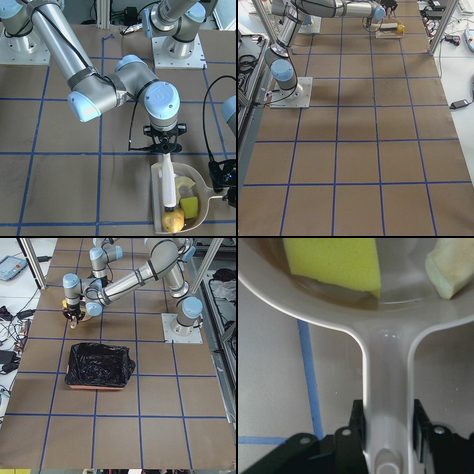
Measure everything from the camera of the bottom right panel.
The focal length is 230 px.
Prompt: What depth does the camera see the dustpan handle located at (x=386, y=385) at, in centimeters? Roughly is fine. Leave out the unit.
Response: 14

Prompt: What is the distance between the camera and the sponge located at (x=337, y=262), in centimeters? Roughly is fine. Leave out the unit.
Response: 17

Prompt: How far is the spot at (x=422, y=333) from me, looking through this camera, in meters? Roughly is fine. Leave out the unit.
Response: 0.13

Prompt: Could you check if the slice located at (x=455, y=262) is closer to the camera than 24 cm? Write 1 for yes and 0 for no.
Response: 1

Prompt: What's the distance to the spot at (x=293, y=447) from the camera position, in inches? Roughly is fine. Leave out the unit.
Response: 4

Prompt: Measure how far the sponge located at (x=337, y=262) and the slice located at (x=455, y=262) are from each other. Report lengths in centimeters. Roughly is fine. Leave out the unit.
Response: 8

